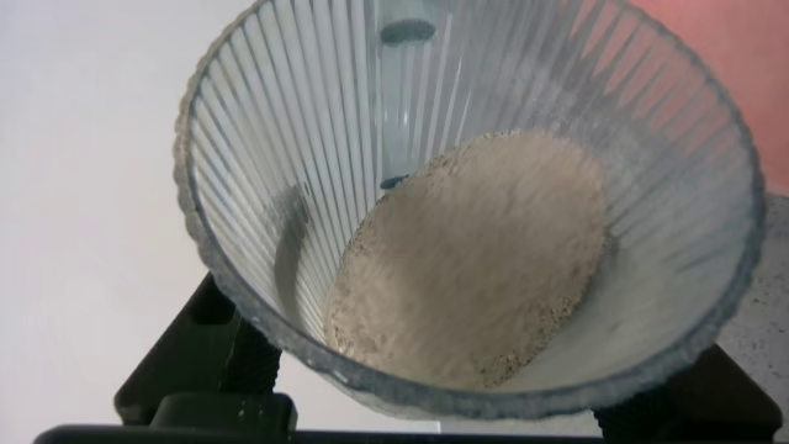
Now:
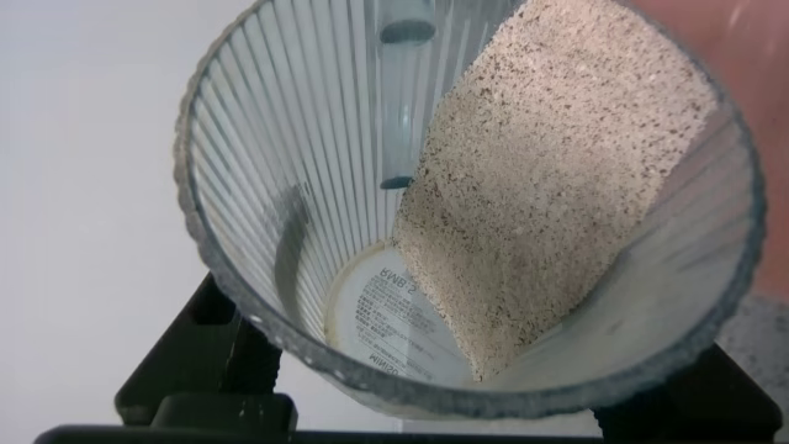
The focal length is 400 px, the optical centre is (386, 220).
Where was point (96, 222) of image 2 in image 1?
[83, 290]
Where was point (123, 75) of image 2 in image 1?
[96, 130]
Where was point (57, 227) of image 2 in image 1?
[40, 302]
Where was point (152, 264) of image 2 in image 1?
[149, 326]
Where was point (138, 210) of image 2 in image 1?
[127, 269]
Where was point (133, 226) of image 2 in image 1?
[124, 288]
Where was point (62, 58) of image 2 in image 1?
[28, 122]
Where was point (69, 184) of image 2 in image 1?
[49, 253]
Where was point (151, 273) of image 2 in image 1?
[148, 336]
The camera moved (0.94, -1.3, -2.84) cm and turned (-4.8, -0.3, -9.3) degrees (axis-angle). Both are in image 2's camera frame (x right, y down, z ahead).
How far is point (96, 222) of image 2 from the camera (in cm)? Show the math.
Match in image 1: (83, 290)
Lens distortion: small
Corrected for the turn = (83, 290) rotated by (4.8, 0.3, 9.3) degrees = (84, 207)
Parallax in y = 207 - 222 = -15 px
Pixels from centre = 207 - 220 = -13 px
Depth = (focal length * move down - pixels from centre * move ahead) / parallax = (400 * (-1.3) - (-13) * (-2.84)) / (-15) = (-520 - 36.92) / (-15) = -556.92 / (-15) = 37.1 cm
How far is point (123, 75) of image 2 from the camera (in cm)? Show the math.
Match in image 1: (96, 130)
Lens distortion: small
Corrected for the turn = (96, 130) rotated by (4.8, 0.3, 9.3) degrees = (113, 47)
Parallax in y = 47 - 75 = -28 px
Pixels from centre = 47 - 220 = -173 px
Depth = (focal length * move down - pixels from centre * move ahead) / parallax = (400 * (-1.3) - (-173) * (-2.84)) / (-28) = (-520 - 491.32) / (-28) = -1011.32 / (-28) = 36.1 cm
